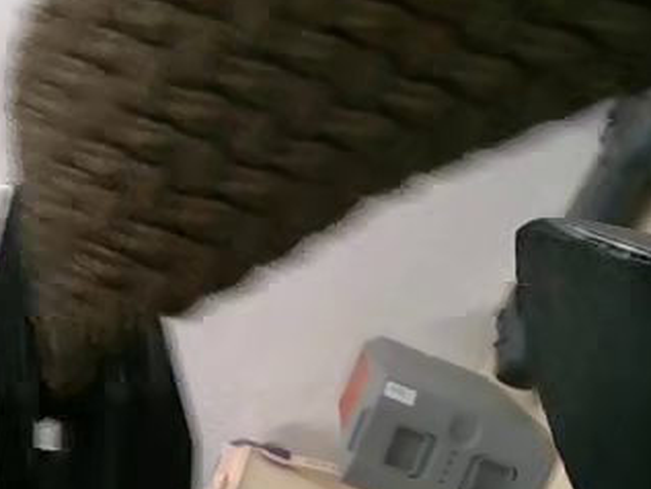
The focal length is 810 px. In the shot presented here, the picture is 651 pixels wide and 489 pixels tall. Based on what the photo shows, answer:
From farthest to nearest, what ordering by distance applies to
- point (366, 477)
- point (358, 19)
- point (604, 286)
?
point (366, 477)
point (604, 286)
point (358, 19)

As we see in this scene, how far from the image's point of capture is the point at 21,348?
96 mm

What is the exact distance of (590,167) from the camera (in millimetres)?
667

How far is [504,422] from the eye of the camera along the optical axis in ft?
1.911

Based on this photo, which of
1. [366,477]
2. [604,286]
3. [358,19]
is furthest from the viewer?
[366,477]

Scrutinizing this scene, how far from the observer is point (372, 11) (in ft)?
0.212

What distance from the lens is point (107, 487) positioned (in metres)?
0.101

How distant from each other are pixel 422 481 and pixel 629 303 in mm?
502

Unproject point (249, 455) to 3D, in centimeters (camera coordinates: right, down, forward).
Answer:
(-8.2, 22.2, 85.0)

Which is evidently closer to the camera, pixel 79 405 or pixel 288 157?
pixel 288 157

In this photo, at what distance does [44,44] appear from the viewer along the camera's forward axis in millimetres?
73

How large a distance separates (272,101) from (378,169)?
0.011 meters

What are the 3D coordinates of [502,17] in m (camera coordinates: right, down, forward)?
(0.013, -0.017, 0.065)

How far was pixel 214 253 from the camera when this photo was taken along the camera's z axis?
7.4 cm

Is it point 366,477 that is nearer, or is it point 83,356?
point 83,356

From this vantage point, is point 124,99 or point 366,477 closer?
point 124,99

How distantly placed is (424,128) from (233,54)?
0.017 meters

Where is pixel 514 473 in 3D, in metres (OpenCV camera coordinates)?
(0.123, 0.152, 0.556)

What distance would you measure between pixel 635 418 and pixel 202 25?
0.055m

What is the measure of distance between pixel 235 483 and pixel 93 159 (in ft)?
2.475

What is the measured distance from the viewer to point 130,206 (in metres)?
0.073

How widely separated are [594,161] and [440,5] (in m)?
0.575

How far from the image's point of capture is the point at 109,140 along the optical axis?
71mm
